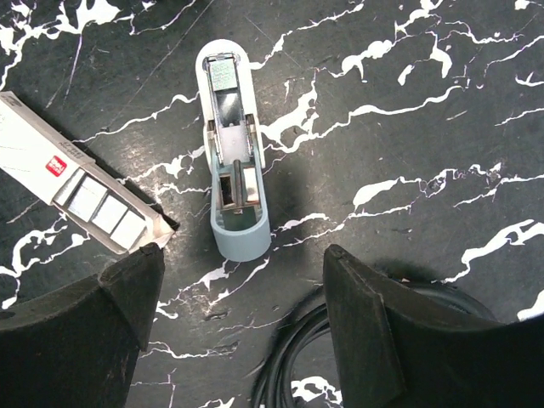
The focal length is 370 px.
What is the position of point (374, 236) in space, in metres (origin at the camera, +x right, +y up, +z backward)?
(0.058, -0.019, -0.211)

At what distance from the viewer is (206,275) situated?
21.0 cm

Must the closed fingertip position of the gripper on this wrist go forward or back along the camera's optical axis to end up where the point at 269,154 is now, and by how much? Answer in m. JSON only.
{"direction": "forward", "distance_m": 0.052}

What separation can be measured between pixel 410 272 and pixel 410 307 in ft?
0.47

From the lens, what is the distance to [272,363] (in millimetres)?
213

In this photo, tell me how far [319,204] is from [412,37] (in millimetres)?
100

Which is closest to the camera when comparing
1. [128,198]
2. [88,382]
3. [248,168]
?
[88,382]

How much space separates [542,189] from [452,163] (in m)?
0.06

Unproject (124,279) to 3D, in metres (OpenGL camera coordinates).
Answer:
(-0.043, -0.022, -0.104)

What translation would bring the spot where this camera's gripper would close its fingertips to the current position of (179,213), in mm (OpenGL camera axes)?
(-39, 14, -55)

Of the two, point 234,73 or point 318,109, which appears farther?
point 318,109

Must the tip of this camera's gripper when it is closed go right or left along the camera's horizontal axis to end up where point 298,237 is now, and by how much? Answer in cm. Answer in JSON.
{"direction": "right", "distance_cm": 2.8}

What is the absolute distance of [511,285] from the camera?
220 millimetres

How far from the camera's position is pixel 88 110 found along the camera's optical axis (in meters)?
0.19

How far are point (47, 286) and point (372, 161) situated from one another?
198 mm

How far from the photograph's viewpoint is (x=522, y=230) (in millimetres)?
215

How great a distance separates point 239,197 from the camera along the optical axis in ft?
0.53

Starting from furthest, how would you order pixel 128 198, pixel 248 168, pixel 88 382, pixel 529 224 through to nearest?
1. pixel 529 224
2. pixel 128 198
3. pixel 248 168
4. pixel 88 382

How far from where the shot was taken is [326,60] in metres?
0.19

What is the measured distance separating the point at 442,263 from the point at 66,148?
0.703ft

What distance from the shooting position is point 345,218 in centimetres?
20.8

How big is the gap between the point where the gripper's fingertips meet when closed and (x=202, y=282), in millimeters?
73

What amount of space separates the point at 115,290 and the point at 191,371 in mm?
145

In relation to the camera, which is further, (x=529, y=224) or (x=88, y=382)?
(x=529, y=224)

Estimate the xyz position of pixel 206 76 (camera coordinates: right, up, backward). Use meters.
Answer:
(-0.033, 0.065, -0.187)

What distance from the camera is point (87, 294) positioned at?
0.09 meters

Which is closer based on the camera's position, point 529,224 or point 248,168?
point 248,168
